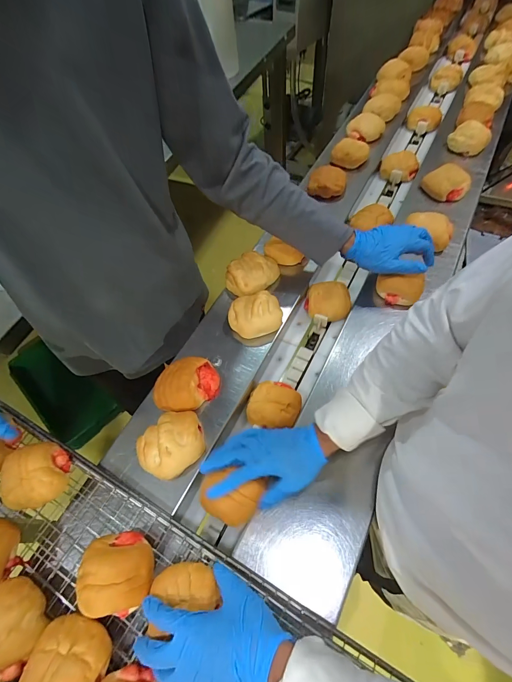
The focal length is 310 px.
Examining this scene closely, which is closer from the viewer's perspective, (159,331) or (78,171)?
(78,171)

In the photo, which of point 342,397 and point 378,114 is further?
point 378,114

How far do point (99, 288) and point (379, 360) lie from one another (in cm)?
46.7

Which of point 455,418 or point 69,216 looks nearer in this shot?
point 455,418

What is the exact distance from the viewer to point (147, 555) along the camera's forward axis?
37.3 cm

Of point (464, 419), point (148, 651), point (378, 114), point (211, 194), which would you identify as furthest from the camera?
point (378, 114)

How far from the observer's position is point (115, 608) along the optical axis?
34.2 centimetres

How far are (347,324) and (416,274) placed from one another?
0.147 metres

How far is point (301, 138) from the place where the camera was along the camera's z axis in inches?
93.58

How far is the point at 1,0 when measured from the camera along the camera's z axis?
329 millimetres

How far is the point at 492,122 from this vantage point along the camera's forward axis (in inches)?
34.20

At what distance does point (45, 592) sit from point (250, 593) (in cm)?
28.0

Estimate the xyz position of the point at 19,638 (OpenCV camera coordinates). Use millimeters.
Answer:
(-272, 346, 336)

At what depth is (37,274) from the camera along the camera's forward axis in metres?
0.490

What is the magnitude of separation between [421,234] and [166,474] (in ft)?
1.928

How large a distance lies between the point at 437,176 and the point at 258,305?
21.44 inches

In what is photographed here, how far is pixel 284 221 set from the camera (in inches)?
22.19

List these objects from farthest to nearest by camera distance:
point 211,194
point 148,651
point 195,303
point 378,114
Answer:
point 378,114
point 195,303
point 211,194
point 148,651

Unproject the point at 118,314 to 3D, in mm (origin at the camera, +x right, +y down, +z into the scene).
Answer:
(-250, -41, 594)

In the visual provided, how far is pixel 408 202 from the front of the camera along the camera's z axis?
78.4cm

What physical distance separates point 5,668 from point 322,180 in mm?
985

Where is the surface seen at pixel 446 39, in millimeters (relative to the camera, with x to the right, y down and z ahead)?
(631, -981, 1126)

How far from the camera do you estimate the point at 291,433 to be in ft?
1.482
